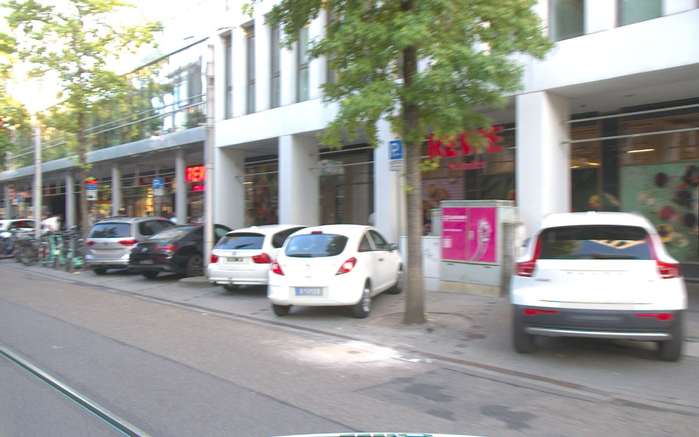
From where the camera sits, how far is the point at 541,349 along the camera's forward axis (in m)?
7.25

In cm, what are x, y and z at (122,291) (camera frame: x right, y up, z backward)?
(-560, -174, -1411)

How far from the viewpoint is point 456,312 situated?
388 inches

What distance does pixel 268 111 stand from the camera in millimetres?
18058

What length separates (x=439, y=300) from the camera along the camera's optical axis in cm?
1102

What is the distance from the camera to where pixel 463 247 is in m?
11.9

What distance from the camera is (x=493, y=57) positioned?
7704 mm

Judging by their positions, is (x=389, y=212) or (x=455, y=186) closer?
(x=389, y=212)

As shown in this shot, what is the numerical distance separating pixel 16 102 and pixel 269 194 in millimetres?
16417

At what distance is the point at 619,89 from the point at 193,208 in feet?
71.9

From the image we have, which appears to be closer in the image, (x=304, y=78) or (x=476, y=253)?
(x=476, y=253)

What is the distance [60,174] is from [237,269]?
87.3ft

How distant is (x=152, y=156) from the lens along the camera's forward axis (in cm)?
2589

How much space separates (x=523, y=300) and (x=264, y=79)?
1328cm

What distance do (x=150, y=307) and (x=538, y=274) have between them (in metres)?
7.55

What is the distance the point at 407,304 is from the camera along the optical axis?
10.9 metres

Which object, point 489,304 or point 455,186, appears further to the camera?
point 455,186

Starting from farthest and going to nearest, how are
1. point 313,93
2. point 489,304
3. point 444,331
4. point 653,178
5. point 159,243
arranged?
point 313,93, point 159,243, point 653,178, point 489,304, point 444,331

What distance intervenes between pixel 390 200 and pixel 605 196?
5.20 m

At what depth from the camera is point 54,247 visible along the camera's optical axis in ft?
67.2

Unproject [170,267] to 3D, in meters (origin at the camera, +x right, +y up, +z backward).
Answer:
(-4.78, -1.28, -15.23)

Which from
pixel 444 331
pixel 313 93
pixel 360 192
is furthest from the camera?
pixel 360 192

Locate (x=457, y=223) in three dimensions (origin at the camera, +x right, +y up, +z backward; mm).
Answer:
(2078, -171, -11968)
